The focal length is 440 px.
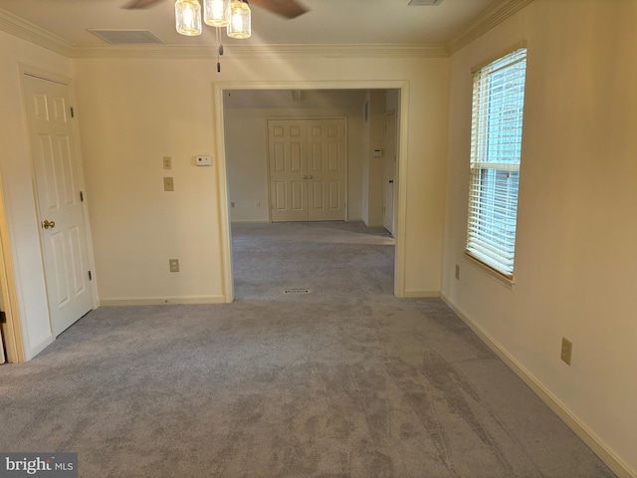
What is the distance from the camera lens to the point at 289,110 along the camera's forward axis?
857 centimetres

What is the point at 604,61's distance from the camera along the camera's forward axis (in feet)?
6.48

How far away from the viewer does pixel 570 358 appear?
227cm

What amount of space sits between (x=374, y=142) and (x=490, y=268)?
5119mm

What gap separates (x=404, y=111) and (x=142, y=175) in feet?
8.10

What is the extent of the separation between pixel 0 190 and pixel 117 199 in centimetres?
121

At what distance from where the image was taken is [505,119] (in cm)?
297

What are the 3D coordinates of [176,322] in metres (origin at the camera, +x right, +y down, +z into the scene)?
(-1.23, 0.72, 3.82)

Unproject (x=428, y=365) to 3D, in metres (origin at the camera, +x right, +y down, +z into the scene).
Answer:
(0.73, 0.85, 2.95)

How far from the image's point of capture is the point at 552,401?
94.9 inches

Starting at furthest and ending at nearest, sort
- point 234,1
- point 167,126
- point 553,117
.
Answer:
point 167,126
point 553,117
point 234,1

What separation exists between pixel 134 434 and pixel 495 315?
2.41m

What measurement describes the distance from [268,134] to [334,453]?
24.1 feet

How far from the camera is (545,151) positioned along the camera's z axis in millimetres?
2439

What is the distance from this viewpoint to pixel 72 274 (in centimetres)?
380

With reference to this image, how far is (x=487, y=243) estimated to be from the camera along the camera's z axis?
3.28 m

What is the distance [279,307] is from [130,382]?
159 centimetres

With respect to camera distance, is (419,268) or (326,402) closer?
(326,402)

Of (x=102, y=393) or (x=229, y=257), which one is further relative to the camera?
(x=229, y=257)

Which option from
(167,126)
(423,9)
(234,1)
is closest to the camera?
(234,1)

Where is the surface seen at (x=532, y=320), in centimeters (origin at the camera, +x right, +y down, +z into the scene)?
(128, 48, 263)

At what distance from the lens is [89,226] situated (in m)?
4.08

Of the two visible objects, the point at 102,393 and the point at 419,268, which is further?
the point at 419,268
